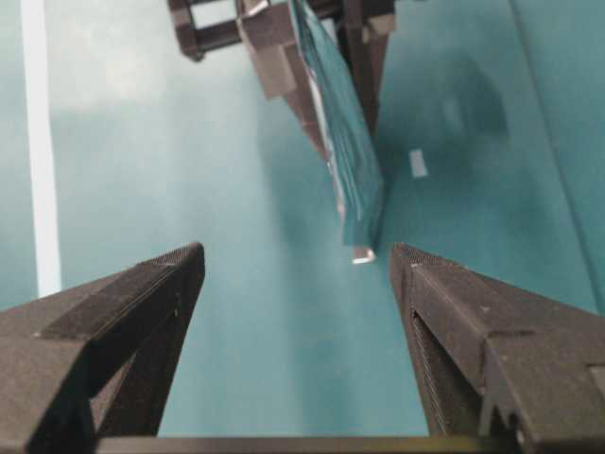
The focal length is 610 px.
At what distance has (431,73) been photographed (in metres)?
0.41

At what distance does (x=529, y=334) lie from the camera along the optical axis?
8.8 cm

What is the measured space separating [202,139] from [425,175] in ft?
0.50

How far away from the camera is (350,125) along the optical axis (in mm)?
326

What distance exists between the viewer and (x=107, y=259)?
1.334 ft

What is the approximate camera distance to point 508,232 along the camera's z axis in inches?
15.10

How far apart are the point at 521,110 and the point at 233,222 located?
0.20 metres

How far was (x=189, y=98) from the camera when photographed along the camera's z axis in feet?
1.40

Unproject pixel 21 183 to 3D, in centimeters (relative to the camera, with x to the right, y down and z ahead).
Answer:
(-19.2, -3.6, 42.5)

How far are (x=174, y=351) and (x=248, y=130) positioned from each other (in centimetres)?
29.9

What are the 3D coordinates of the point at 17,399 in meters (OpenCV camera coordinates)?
(-0.036, 0.021, 0.079)

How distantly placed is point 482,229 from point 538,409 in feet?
1.06

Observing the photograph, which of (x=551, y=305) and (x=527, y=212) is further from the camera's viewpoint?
(x=527, y=212)

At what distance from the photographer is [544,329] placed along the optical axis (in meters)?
0.09

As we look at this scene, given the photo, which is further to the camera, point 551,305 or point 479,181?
point 479,181

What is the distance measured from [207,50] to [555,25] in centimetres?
23.5

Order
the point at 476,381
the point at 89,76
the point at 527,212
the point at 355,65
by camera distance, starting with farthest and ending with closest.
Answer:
the point at 89,76 > the point at 527,212 > the point at 355,65 > the point at 476,381

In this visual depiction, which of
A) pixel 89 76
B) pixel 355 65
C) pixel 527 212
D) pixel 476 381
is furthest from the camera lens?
pixel 89 76

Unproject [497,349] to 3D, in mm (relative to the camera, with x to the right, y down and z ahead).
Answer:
(27, 15, 84)

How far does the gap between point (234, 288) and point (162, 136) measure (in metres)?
0.12

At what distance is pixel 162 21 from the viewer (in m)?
0.44

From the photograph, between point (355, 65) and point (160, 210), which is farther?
point (160, 210)

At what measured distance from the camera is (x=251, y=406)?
377mm
